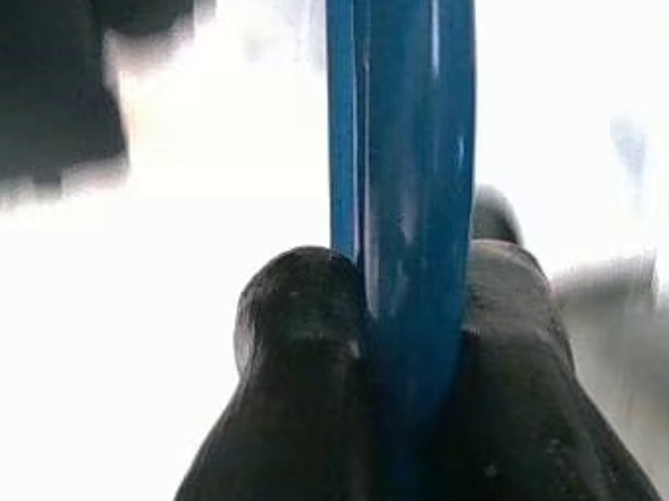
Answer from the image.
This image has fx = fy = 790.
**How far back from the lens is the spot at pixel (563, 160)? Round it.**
The spot at pixel (563, 160) has a depth from the camera of 60 cm.

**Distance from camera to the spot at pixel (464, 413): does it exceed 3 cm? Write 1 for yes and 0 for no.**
1

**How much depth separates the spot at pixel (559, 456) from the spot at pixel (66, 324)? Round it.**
From the viewpoint, the spot at pixel (66, 324) is farther than the spot at pixel (559, 456) by approximately 57 cm.

